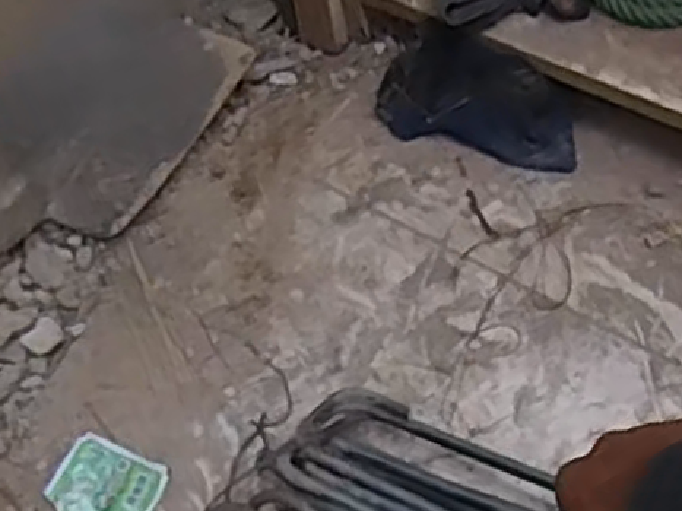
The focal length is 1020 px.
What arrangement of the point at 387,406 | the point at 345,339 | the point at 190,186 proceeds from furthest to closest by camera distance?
the point at 190,186
the point at 345,339
the point at 387,406

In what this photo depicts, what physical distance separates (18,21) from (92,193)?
6.27 inches

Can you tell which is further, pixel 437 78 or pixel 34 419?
pixel 437 78

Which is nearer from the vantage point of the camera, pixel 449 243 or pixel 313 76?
pixel 449 243

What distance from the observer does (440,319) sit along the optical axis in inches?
30.26

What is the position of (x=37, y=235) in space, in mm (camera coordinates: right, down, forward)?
(-231, -15, 817)

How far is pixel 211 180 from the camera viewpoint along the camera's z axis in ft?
2.81

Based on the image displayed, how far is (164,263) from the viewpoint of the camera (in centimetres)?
81.0

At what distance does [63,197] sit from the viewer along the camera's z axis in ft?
2.70

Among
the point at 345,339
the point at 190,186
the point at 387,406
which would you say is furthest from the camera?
the point at 190,186

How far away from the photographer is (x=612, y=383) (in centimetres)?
72.8

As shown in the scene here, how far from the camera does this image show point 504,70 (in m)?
0.81

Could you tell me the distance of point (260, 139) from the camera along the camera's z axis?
2.883ft

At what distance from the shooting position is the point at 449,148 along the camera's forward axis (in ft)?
2.78

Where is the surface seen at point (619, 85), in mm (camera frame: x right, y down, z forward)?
(213, -131, 769)

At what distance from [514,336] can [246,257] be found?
0.718 feet

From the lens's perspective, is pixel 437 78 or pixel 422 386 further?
pixel 437 78

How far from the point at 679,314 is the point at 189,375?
0.37 meters

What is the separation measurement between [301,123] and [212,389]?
25.3 cm

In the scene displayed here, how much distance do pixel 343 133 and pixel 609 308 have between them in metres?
0.27

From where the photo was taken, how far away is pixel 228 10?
3.139ft

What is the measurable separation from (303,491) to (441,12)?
384 mm

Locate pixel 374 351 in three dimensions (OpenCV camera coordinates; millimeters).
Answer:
(25, 72, 764)
